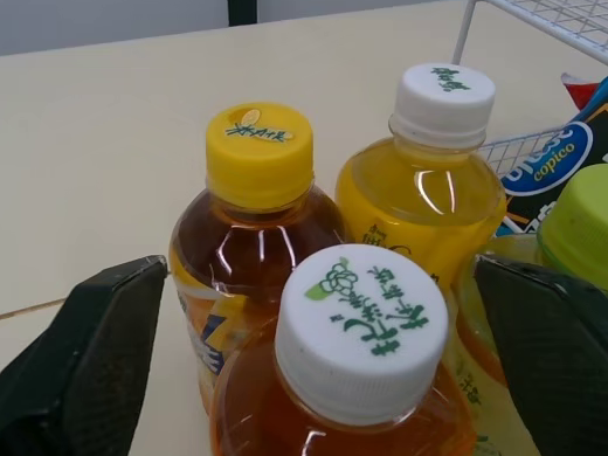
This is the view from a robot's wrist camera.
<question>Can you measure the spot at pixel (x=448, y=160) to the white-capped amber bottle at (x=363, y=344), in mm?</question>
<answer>94 millimeters</answer>
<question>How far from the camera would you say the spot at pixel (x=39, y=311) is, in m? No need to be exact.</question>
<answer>0.24 meters</answer>
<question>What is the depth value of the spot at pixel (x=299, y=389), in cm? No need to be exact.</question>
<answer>8 centimeters</answer>
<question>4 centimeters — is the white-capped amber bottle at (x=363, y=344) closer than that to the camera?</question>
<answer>no</answer>
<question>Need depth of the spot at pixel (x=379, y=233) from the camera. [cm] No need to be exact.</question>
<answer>16 centimeters</answer>
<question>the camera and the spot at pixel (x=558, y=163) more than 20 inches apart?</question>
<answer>no</answer>
